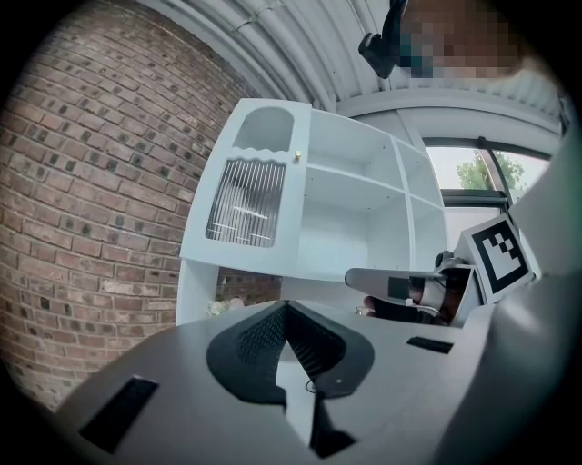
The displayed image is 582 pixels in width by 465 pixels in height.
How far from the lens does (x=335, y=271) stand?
58.8 cm

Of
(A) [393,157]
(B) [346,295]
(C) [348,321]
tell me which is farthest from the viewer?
(B) [346,295]

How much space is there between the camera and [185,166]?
490mm

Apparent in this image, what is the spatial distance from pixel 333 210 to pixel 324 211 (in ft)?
0.153

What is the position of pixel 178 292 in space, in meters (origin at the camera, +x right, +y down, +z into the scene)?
(-0.293, 0.162, 0.287)

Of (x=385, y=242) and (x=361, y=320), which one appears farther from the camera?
(x=385, y=242)

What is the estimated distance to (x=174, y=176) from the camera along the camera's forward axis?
45.2 cm

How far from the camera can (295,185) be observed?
35.4 centimetres

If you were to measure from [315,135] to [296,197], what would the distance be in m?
0.456

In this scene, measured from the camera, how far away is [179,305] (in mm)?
279

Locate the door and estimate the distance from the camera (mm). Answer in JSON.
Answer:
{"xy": [245, 191], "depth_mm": 363}

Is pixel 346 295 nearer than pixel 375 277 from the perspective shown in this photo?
No

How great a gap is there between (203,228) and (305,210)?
43.1 centimetres

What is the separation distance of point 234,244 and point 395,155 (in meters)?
0.705

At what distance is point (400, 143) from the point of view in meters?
0.482

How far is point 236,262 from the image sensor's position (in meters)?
0.305

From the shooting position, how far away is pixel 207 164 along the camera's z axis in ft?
1.142

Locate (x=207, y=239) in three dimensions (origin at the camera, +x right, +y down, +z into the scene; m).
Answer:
(-0.202, 0.019, 0.310)
